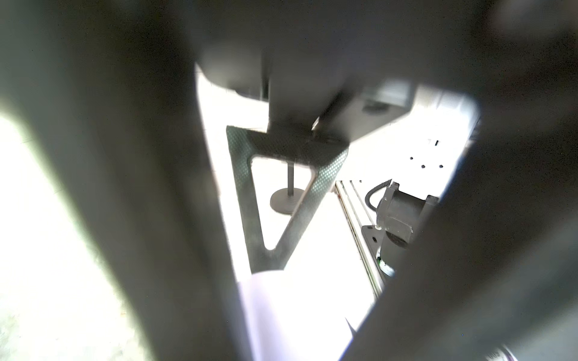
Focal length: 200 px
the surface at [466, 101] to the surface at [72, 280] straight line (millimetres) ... 565
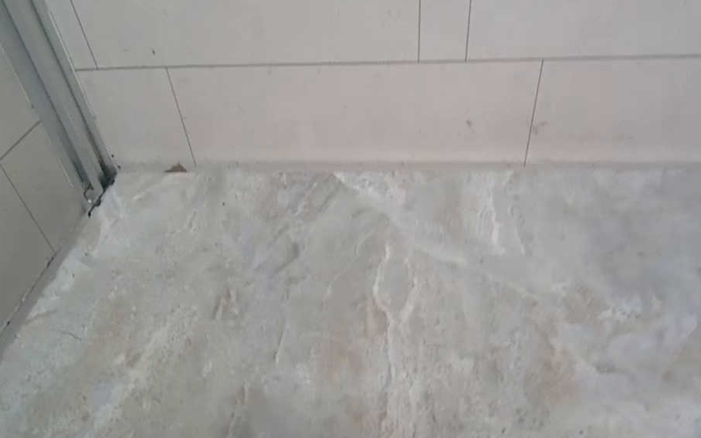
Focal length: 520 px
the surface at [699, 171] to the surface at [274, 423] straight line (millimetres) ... 382
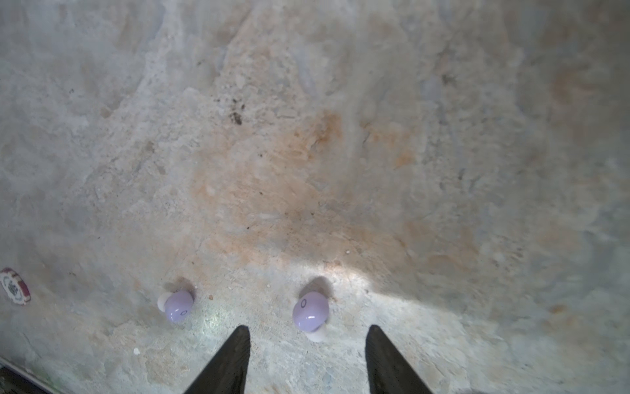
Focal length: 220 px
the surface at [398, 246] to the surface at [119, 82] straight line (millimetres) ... 169
